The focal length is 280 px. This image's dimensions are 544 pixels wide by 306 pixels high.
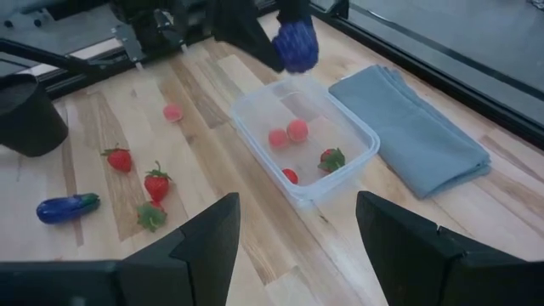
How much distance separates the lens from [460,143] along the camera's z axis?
364 millimetres

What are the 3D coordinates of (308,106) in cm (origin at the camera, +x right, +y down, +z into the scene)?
(6.0, -8.2, 47.2)

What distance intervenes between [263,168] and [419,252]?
0.339m

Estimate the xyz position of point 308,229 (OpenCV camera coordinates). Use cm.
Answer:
(4.2, 9.2, 33.8)

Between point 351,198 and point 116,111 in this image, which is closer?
point 351,198

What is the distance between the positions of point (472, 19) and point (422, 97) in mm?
2547

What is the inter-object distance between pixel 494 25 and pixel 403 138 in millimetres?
2601

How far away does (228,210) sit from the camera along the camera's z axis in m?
0.087

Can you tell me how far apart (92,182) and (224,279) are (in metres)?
0.430

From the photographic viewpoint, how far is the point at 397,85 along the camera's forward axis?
0.455m

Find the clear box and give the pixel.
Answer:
(305, 144)

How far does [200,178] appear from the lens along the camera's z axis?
404 mm

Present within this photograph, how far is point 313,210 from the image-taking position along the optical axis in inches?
13.90

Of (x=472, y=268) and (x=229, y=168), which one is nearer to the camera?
(x=472, y=268)

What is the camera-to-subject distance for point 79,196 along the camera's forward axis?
37.9 cm

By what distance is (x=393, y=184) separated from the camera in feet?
1.193

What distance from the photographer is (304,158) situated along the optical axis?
1.330 ft
